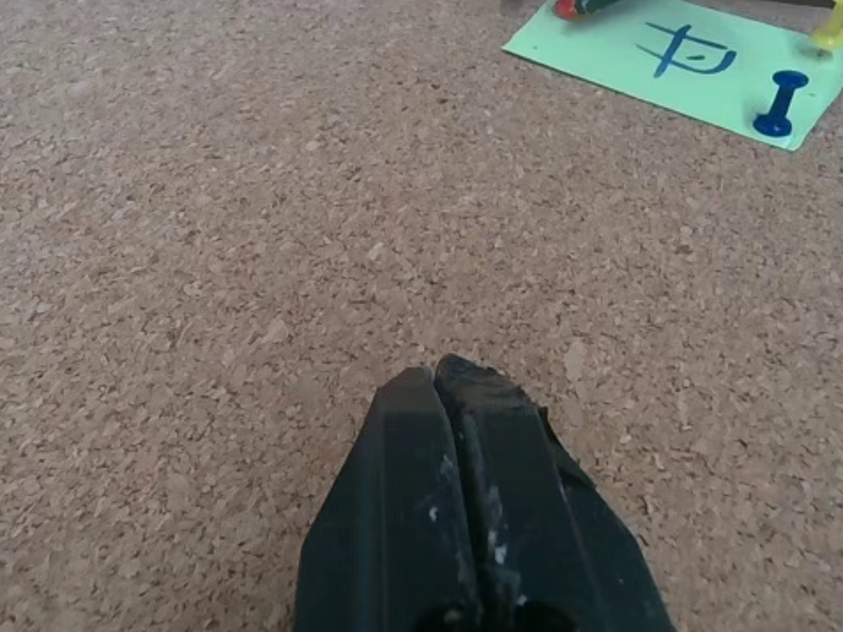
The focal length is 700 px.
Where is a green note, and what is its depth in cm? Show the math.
Position in the image: (684, 60)
Edge pixels: (525, 23), (832, 98)
Size in the image = √((832 - 525)² + (98 - 23)²) = 316 px
Actual size ≈ 7.6 cm
Depth = focal length × actual size / size in the image = 700 × 7.6 / 316 = 16.8 cm
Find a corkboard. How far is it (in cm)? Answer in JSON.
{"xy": [168, 253], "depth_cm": 12.8}
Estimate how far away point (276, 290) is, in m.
0.12
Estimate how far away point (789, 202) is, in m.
0.14
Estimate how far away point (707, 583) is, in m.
0.09
